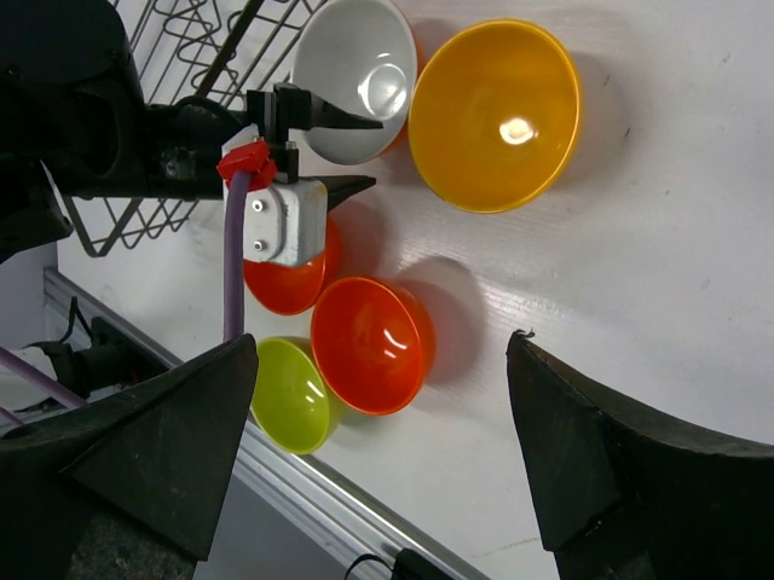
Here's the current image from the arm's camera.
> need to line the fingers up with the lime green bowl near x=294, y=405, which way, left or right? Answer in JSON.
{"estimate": "left"}
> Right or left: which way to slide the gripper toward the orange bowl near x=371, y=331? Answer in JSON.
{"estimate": "left"}
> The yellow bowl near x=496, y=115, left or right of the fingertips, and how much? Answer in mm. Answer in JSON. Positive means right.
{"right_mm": 70}
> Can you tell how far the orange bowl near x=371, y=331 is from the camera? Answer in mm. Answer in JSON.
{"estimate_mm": 406}
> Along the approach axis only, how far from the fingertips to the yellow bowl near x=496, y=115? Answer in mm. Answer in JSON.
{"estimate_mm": 212}
